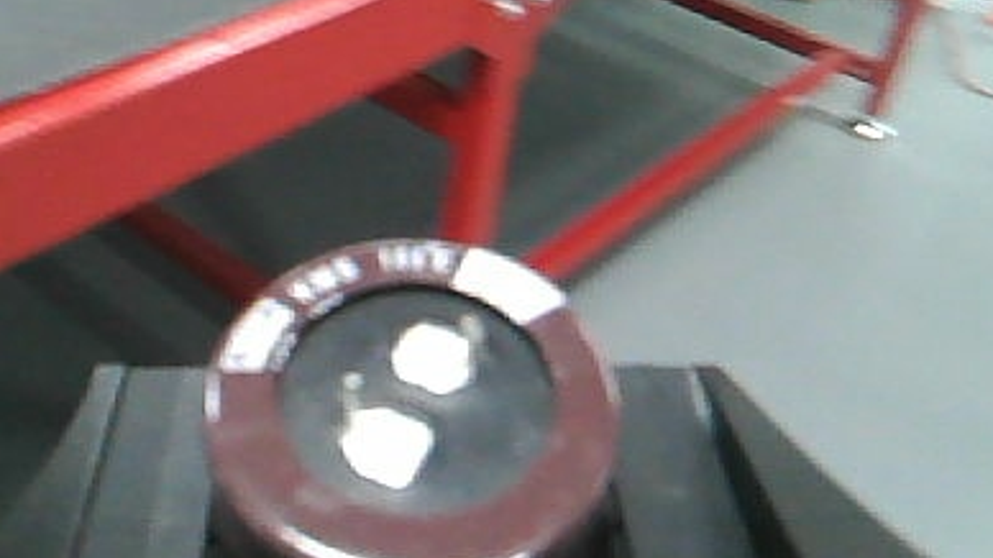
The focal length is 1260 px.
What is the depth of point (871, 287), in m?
2.498
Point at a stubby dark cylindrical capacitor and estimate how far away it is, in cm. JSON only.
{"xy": [415, 398], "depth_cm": 10.0}
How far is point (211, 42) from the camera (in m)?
0.818
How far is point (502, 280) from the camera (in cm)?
10.9
